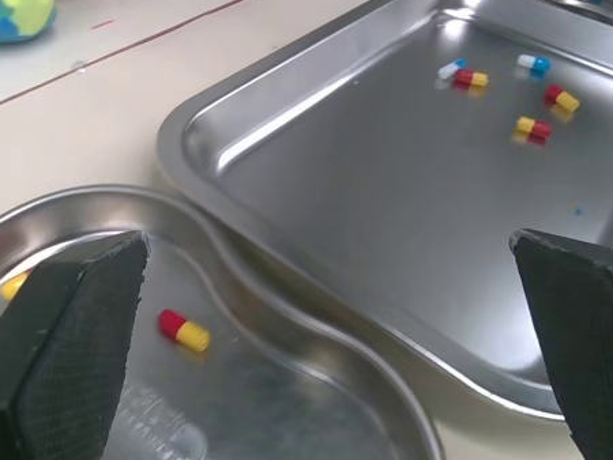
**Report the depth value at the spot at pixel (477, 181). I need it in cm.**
Along the camera's viewing axis, the spot at pixel (477, 181) is 26.2 cm out.

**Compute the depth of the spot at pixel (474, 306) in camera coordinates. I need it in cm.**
From the lens, the spot at pixel (474, 306) is about 20.9 cm away.

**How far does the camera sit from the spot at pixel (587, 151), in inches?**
The camera sees the spot at pixel (587, 151) at a depth of 11.3 in.

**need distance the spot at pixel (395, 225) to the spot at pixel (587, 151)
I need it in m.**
The distance from the spot at pixel (395, 225) to the spot at pixel (587, 151) is 0.128 m.

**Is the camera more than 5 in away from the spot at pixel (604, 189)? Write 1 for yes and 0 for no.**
1

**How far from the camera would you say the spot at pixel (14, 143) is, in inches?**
The depth of the spot at pixel (14, 143) is 9.6 in.

